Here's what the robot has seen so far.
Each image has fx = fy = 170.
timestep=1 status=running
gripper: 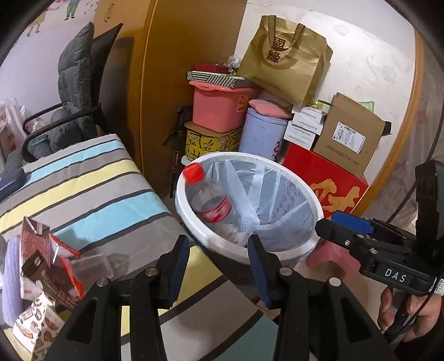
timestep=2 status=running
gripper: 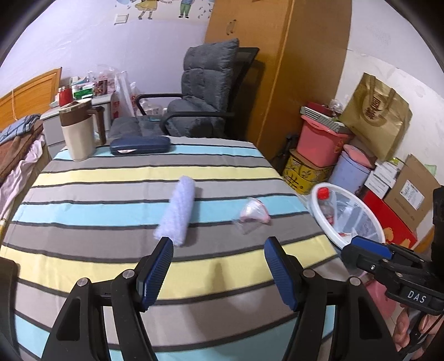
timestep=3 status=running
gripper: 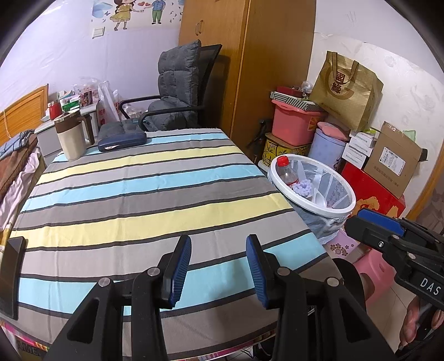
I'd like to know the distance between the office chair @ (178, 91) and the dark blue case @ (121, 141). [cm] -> 37.3 cm
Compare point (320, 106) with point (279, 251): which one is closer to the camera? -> point (279, 251)
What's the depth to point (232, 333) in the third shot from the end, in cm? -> 11.2 cm
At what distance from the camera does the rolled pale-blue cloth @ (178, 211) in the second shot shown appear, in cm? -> 21.0 cm
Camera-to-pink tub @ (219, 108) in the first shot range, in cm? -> 61.4 cm
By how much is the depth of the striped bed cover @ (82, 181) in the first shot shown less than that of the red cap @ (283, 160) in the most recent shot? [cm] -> 18.2 cm
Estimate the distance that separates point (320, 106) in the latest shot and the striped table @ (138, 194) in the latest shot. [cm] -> 85.3 cm
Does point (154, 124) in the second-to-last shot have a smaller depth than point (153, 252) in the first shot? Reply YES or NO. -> NO
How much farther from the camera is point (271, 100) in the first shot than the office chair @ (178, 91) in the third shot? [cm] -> 11.2 cm
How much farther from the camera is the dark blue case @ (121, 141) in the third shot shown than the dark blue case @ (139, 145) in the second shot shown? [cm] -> 5.2 cm
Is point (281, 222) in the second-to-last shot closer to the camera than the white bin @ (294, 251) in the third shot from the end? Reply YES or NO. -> NO
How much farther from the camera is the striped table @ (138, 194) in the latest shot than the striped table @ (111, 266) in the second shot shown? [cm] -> 11.9 cm
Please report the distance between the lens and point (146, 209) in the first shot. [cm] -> 19.9 cm
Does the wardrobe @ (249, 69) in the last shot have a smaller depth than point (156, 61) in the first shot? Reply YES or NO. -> NO
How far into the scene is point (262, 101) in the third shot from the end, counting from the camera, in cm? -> 63.5 cm
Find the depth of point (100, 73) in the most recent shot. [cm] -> 74.4 cm
